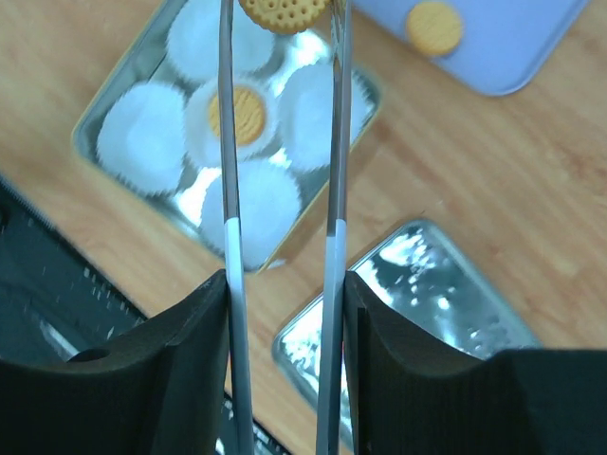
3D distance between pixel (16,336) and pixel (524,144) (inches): 19
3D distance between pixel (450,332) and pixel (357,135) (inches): 8
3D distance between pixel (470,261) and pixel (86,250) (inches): 14
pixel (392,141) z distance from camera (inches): 14
